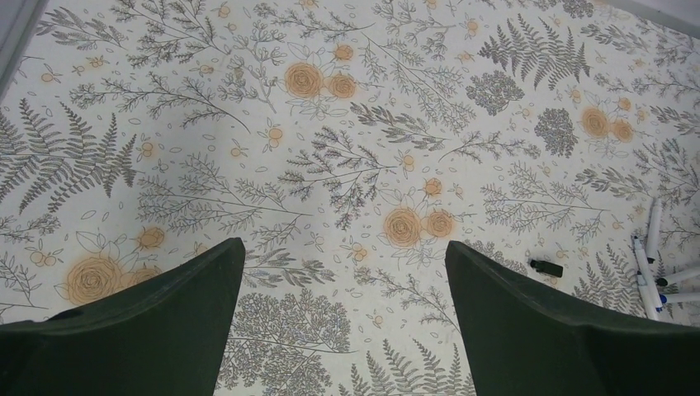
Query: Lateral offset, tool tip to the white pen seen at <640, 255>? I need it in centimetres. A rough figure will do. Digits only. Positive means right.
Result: 34
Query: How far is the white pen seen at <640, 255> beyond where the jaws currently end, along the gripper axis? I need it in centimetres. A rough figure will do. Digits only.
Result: 13
